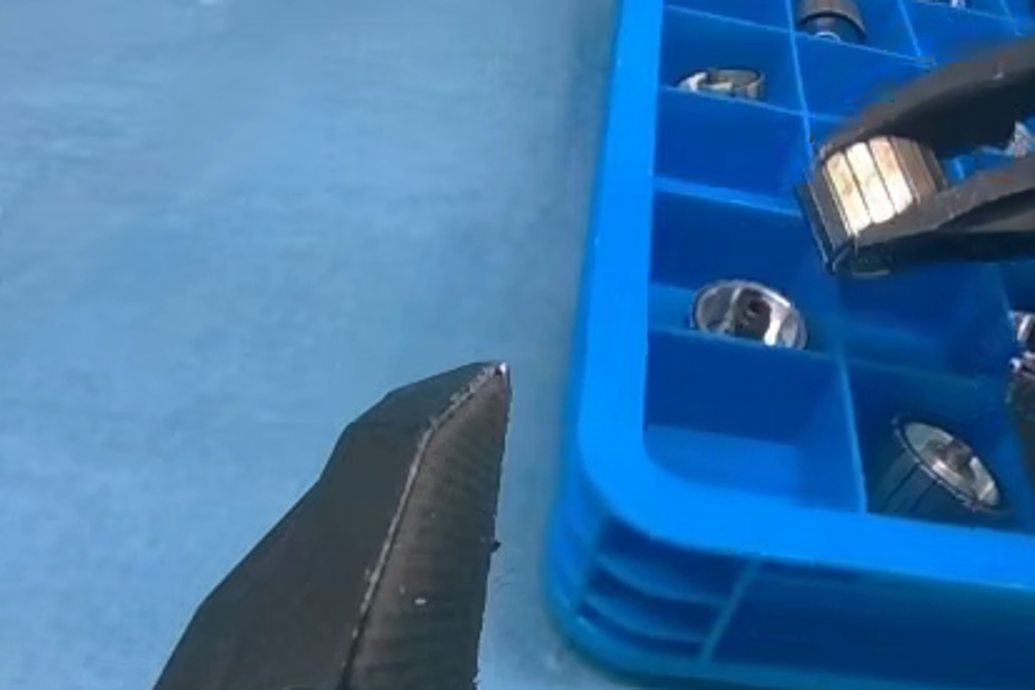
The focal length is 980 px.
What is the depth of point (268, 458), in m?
0.22
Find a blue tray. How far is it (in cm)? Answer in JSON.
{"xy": [718, 553], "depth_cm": 16.7}
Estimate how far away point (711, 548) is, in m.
0.17
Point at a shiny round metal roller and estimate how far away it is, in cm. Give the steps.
Pixel: (736, 308)
Edge pixels: (696, 300), (804, 322)
Apparent size = √((804 − 696)² + (322 − 300)²) = 110 px
Physical size ≈ 2.8 cm
Distance from the camera = focal length × physical size ÷ apparent size = 980 × 2.8 ÷ 110 = 24.9 cm
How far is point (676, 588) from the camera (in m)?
0.17
